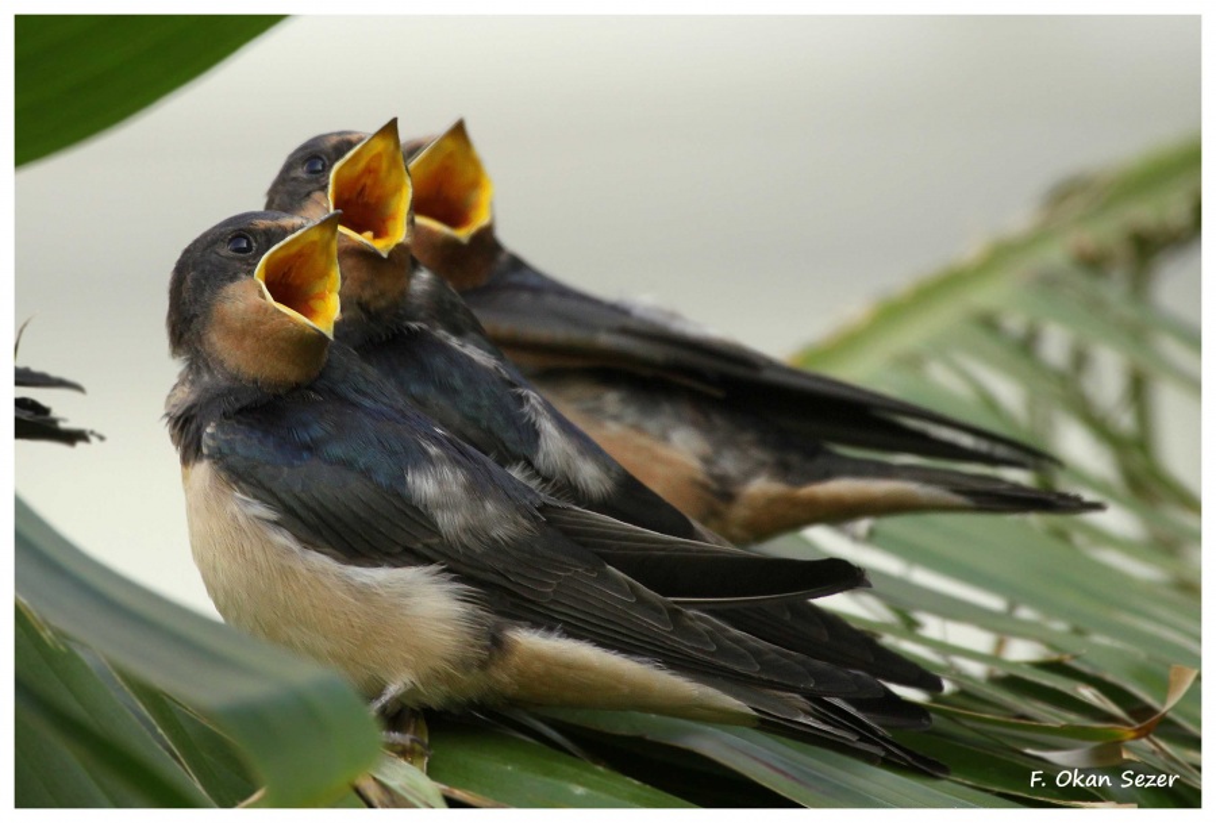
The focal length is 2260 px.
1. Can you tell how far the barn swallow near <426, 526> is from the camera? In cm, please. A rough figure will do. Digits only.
34
